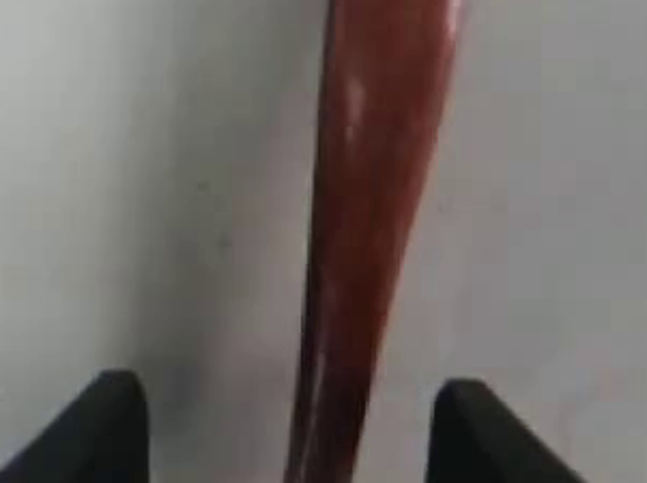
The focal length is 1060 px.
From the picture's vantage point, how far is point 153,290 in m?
0.129

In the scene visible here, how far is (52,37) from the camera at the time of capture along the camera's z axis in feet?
0.389

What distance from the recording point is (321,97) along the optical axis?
121mm

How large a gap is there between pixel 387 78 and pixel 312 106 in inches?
0.42

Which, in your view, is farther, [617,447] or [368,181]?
[617,447]

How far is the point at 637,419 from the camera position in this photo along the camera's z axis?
5.57 inches

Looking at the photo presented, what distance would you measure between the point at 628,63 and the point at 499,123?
1.6 cm

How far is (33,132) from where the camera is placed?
0.399 feet

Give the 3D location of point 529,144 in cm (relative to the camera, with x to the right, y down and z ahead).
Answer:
(2.5, -1.2, 12.8)

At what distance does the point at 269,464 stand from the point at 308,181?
0.038 metres

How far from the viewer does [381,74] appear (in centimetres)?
11.7

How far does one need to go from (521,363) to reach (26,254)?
63mm

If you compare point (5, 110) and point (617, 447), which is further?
point (617, 447)

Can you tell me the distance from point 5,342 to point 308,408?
38mm

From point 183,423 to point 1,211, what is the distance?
3.6 cm

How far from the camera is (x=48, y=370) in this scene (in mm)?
131

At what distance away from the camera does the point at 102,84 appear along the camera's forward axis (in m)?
0.121

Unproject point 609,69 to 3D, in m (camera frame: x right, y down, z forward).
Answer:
(0.033, -0.020, 0.126)

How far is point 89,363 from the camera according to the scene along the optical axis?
13.2 centimetres

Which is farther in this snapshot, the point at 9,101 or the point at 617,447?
the point at 617,447

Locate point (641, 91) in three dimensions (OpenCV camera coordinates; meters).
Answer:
(0.037, -0.018, 0.127)
